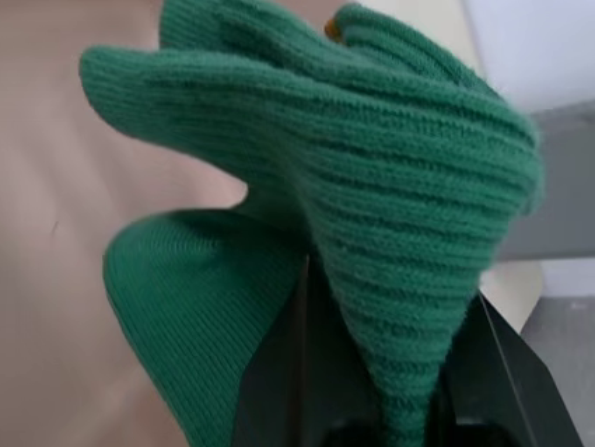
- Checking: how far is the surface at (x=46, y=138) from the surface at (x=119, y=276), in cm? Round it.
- About 13 centimetres, straight-line.
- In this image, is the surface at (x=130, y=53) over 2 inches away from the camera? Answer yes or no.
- Yes
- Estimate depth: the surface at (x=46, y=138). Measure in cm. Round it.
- Close to 21 centimetres.
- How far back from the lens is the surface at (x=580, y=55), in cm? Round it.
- About 46 centimetres.
